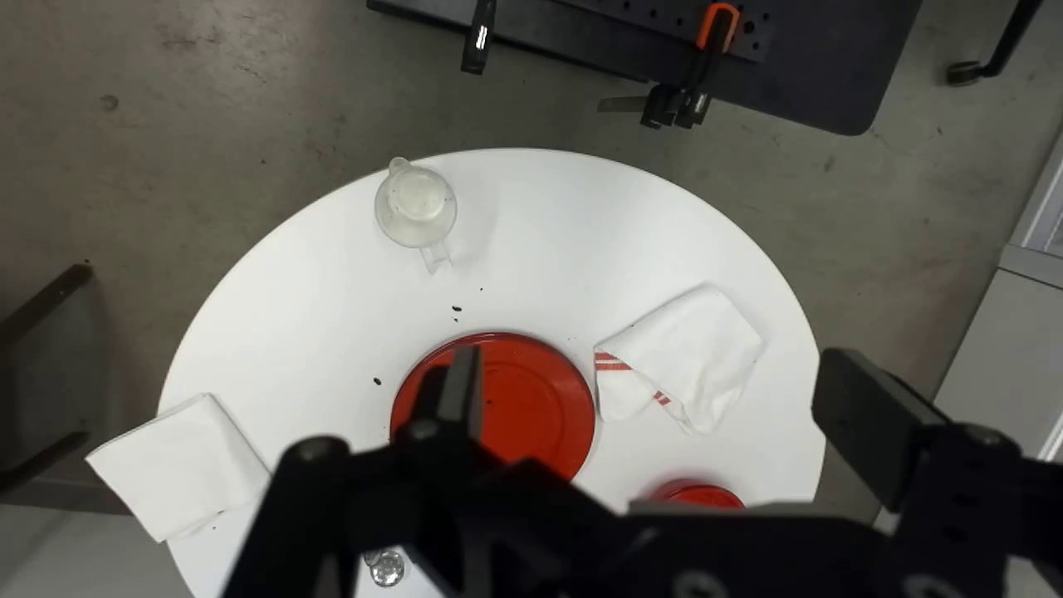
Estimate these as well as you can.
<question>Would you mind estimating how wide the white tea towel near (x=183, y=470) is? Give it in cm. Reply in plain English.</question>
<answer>The real width of the white tea towel near (x=183, y=470) is roughly 17 cm.</answer>
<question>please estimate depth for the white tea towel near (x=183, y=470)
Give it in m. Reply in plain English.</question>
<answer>The white tea towel near (x=183, y=470) appears at a camera distance of 0.76 m.</answer>
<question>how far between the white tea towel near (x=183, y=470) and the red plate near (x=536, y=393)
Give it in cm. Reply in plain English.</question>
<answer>Measured in 3D, the distance from the white tea towel near (x=183, y=470) to the red plate near (x=536, y=393) is 45 cm.</answer>
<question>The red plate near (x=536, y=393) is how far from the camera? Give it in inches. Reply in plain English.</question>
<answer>In camera coordinates, the red plate near (x=536, y=393) has a depth of 30 in.</answer>
